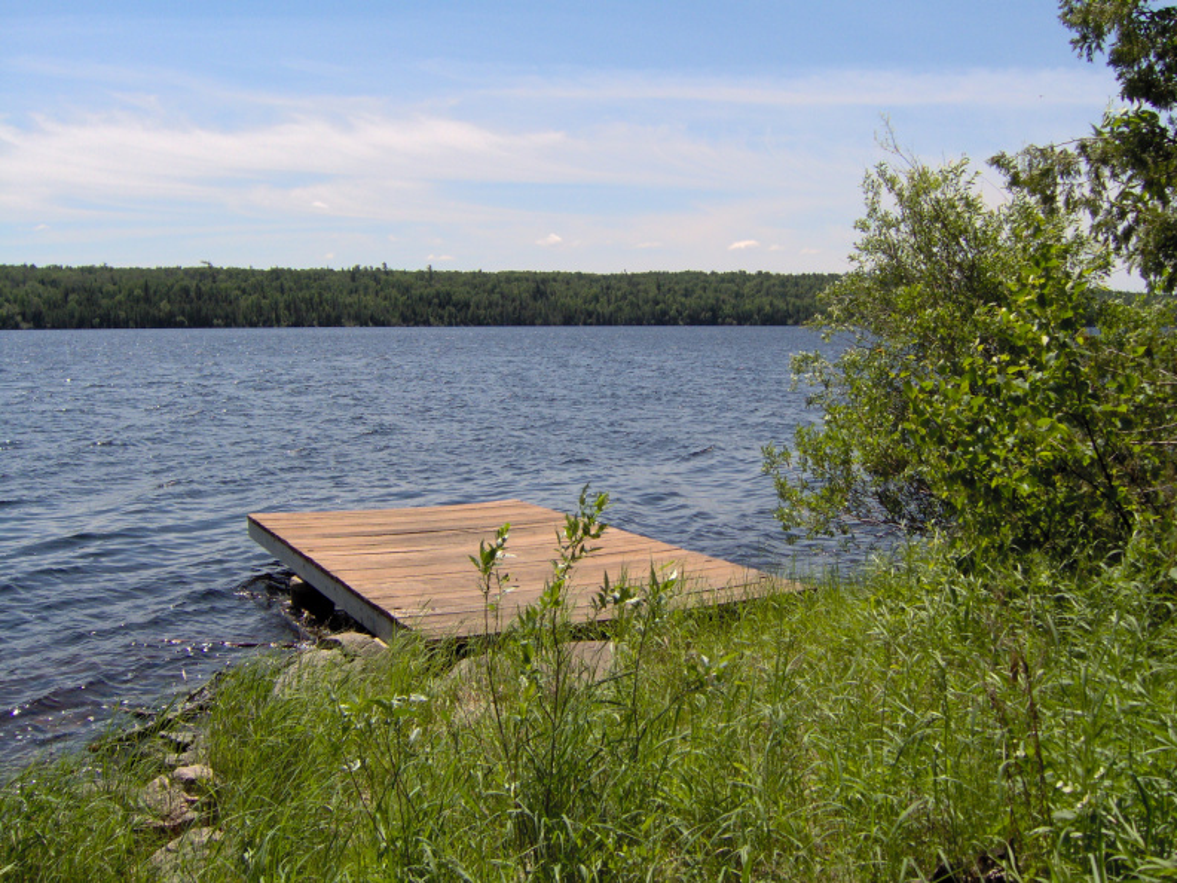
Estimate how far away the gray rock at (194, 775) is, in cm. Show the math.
Edges: (172, 779), (212, 771)
True span ≈ 19.7 cm
Span in the image = √((212 - 172)² + (779 - 771)²) = 41 px
Focal length ≈ 900 px
Depth = focal length · true span / span in the image = 900 · 19.7 / 41 = 432.4 cm
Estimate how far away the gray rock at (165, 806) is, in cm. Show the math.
Edges: (139, 801), (197, 801)
True span ≈ 26.5 cm
Span in the image = 197 - 139 = 58 px
Depth = focal length · true span / span in the image = 900 · 26.5 / 58 = 411.2 cm
